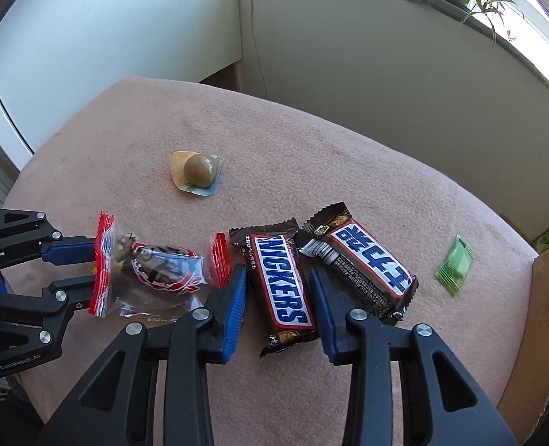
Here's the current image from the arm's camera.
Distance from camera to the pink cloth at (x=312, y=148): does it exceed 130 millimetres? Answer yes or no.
Yes.
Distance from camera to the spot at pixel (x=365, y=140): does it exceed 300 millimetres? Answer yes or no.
No.
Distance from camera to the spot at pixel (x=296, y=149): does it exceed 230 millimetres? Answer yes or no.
No.
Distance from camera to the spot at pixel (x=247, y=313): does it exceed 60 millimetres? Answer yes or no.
Yes.
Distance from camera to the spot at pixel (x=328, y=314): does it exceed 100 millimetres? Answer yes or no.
No.
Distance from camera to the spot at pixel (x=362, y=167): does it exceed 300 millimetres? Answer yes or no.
No.
